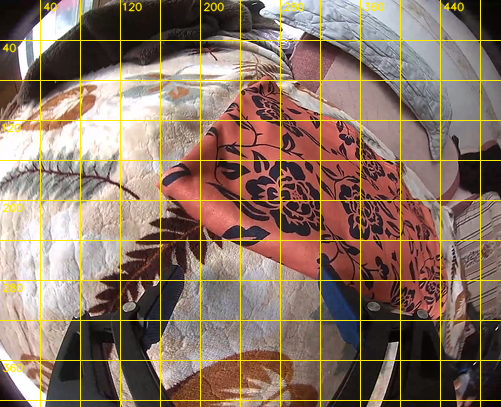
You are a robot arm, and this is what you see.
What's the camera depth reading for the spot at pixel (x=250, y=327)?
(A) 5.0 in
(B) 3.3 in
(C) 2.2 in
A
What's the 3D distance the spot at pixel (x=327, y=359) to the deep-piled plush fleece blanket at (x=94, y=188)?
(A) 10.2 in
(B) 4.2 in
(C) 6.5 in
A
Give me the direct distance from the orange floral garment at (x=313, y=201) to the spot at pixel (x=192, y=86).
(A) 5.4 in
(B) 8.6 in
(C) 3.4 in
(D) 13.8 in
B
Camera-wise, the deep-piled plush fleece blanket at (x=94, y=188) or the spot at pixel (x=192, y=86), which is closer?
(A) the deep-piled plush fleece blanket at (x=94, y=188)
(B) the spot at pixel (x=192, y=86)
A
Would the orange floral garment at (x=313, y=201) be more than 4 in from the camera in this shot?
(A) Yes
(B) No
A
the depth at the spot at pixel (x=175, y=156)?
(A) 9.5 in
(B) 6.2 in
B
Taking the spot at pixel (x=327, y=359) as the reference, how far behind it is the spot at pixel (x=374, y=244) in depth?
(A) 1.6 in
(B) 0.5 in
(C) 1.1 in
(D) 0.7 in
A
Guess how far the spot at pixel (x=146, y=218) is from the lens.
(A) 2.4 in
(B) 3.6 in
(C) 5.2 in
C
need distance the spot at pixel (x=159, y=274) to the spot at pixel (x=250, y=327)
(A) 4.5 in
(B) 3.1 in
B
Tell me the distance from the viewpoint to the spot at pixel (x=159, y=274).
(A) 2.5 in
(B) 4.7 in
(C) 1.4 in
B
